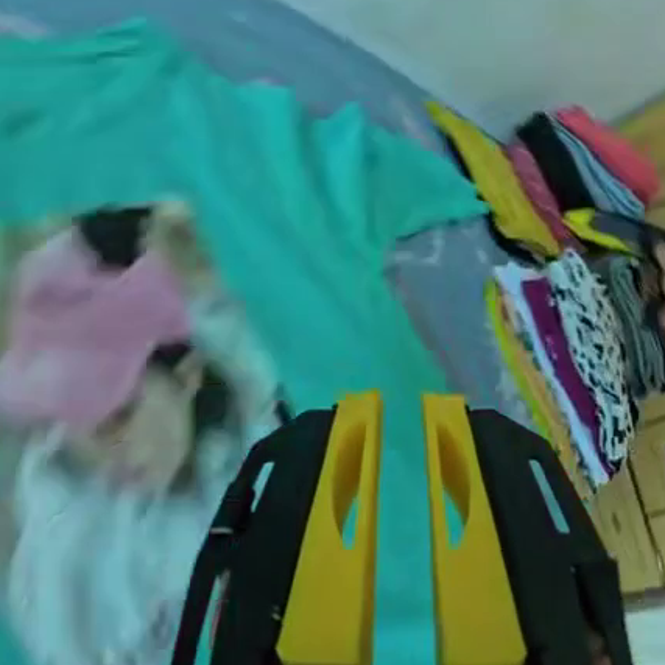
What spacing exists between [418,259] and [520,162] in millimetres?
885

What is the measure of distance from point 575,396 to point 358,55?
2.781 feet

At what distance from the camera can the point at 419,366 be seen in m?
0.499

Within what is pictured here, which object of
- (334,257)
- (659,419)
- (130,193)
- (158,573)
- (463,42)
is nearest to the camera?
(158,573)

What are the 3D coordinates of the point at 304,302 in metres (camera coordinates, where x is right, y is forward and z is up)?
(-0.027, 0.423, 0.029)

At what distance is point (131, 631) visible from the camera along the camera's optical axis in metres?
0.197

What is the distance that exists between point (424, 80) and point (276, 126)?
2.685 feet

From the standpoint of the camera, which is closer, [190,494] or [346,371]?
[190,494]

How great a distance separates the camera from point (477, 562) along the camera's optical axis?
0.220 feet

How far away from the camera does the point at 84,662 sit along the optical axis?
17.1 centimetres

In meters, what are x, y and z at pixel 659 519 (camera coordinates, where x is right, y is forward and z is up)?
(1.488, 1.501, -0.811)

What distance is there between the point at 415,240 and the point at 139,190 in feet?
1.384

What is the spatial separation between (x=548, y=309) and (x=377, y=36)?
753 mm

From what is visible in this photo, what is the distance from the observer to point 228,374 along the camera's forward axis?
1.088 ft

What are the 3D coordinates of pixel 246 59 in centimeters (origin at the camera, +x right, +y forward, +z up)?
(-13.1, 56.9, 38.8)

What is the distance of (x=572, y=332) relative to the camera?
65.3 centimetres

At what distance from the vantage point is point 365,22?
87.7 cm

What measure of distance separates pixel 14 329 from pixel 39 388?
4.2 centimetres

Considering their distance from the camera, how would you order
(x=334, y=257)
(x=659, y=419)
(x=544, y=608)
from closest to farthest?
(x=544, y=608)
(x=334, y=257)
(x=659, y=419)

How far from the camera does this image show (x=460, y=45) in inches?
39.81

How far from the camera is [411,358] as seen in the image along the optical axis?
496mm

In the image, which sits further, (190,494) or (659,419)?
(659,419)

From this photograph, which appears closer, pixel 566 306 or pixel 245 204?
pixel 245 204
